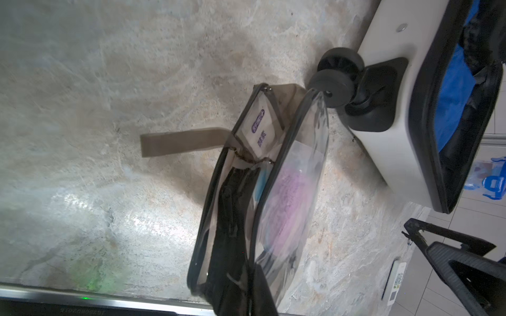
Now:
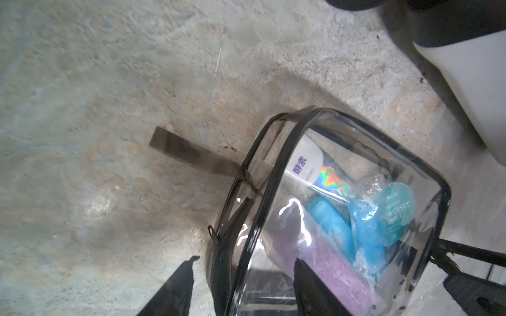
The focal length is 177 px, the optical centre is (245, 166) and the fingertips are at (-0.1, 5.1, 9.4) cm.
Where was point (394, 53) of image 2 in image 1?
[340, 125]
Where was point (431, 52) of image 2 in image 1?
[354, 131]
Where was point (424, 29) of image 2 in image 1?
[352, 122]
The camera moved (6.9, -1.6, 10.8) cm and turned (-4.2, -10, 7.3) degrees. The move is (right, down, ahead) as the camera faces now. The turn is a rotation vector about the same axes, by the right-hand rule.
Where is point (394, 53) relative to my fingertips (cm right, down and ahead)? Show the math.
Same point in image 1: (340, 125)
Lens distortion: small
Without the rotation = (340, 125) rotated by (4.2, 10, -7.3) degrees = (379, 89)
Disparity in y = 89 - 53 = 36 px
Pixels from centre = 89 - 166 = -77 px
Depth = (focal length * move down - pixels from centre * move ahead) / disparity = (177 * (-1.6) - (-77) * 10.8) / 36 = (-283.2 - (-831.6)) / 36 = 548.4 / 36 = 15.2 cm
Right of the camera ≈ 12.8 cm
Down from the camera ≈ -9.1 cm
From the fingertips = (right, down, depth) - fingertips = (12.8, -9.1, 15.2) - (-0.1, 5.1, 9.4) = (12.9, -14.2, 5.8) cm
Between the fingers? no
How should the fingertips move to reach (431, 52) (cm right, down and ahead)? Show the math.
Same point in image 1: (354, 131)
Lens distortion: small
Without the rotation = (354, 131) rotated by (4.2, 10, -7.3) degrees = (398, 93)
Disparity in y = 93 - 52 = 41 px
Pixels from centre = 93 - 166 = -73 px
Depth = (focal length * move down - pixels from centre * move ahead) / disparity = (177 * (-1.6) - (-73) * 10.8) / 41 = (-283.2 - (-788.4)) / 41 = 505.2 / 41 = 12.3 cm
Right of the camera ≈ 12.9 cm
Down from the camera ≈ -7.4 cm
From the fingertips = (right, down, depth) - fingertips = (12.9, -7.4, 12.3) - (-0.1, 5.1, 9.4) = (13.0, -12.5, 2.9) cm
Between the fingers? no
